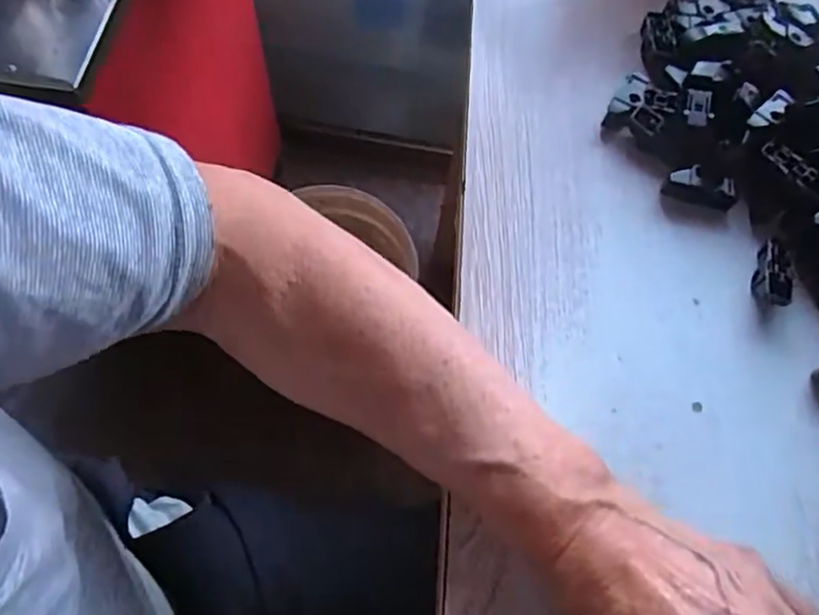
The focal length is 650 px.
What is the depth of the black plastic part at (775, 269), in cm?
39.8
